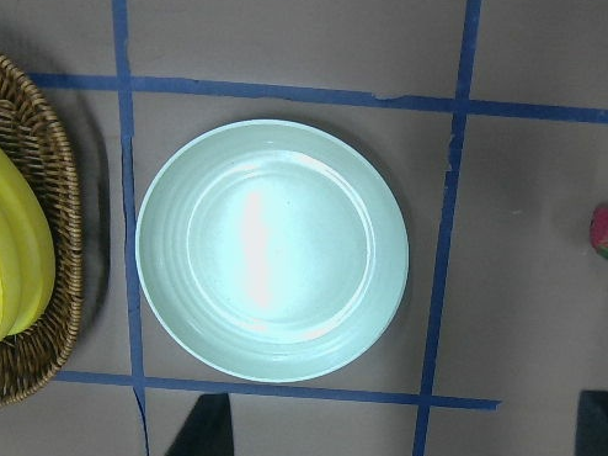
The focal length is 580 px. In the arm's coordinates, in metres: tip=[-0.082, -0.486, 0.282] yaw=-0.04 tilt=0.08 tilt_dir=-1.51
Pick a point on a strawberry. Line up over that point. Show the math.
Strawberry: pixel (607, 224)
Going straight down, the gripper lands at: (382, 216)
Error right in the image ≈ 0.160 m
Error up in the image ≈ -0.008 m
Image right, in the arm's axes = (cos(yaw), sin(yaw)) = (cos(-0.04), sin(-0.04)) = (0.999, -0.040)
Image up, in the arm's axes = (-sin(yaw), cos(yaw)) = (0.040, 0.999)
Move = error right · image right + error up · image up = 0.160 · (0.999, -0.040) + (-0.008) · (0.040, 0.999) = (0.160, -0.014) m
New position = tip + move = (-0.082, -0.486) + (0.160, -0.014) = (0.078, -0.500) m
Distance to move = √(0.160² + (-0.014)²) = 0.161 m
Lined up already (within 0.02 m)? 0.161 ≥ 0.02, so no
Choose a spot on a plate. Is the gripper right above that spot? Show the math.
Plate: pixel (271, 233)
Going straight down, the gripper lands at: (382, 216)
Error right in the image ≈ -0.083 m
Error up in the image ≈ -0.012 m
Image right, in the arm's axes = (cos(yaw), sin(yaw)) = (cos(-0.04), sin(-0.04)) = (0.999, -0.040)
Image up, in the arm's axes = (-sin(yaw), cos(yaw)) = (0.040, 0.999)
Move = error right · image right + error up · image up = -0.083 · (0.999, -0.040) + (-0.012) · (0.040, 0.999) = (-0.083, -0.009) m
New position = tip + move = (-0.082, -0.486) + (-0.083, -0.009) = (-0.165, -0.495) m
Distance to move = √((-0.083)² + (-0.009)²) = 0.083 m
Lined up (within 0.02 m)? 0.083 ≥ 0.02, so no
